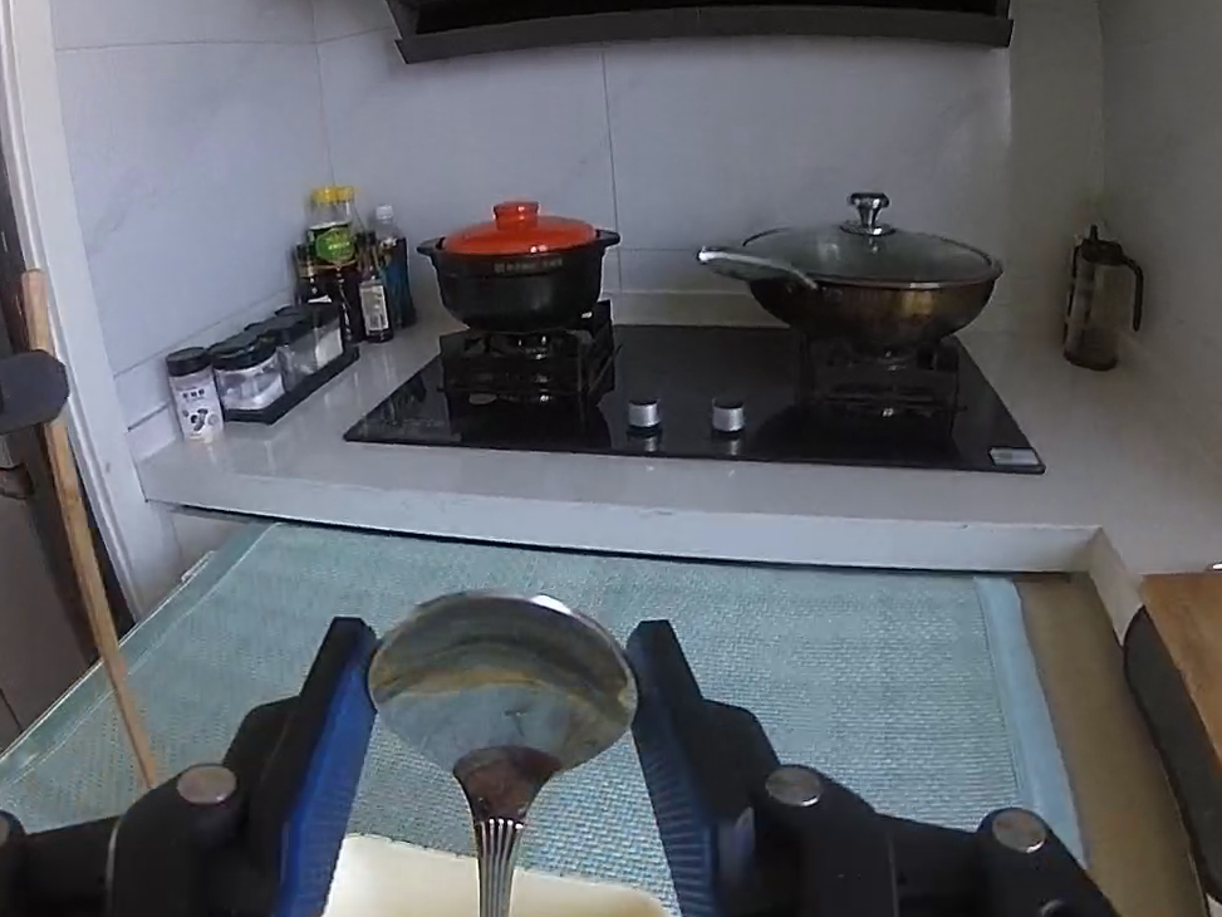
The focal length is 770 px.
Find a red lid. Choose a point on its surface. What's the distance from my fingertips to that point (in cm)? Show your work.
Where the fingertips would meet: at (504, 644), depth ~ 12.9 cm
Red lid: at (520, 229), depth ~ 90.1 cm
Forward = object depth - fingertip depth = 90.1 - 12.9 = 77.2 cm
Right of the fingertips ~ 2.6 cm
Down from the fingertips ~ -27.8 cm
Straight-line distance = sqrt(forward**2 + right**2 + down**2) = sqrt(77.2**2 + 2.6**2 + (-27.8)**2) = 82.1 cm
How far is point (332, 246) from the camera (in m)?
1.143
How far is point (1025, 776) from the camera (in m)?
0.387
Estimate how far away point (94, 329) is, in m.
0.787
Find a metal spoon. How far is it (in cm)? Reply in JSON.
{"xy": [506, 689], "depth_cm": 10.1}
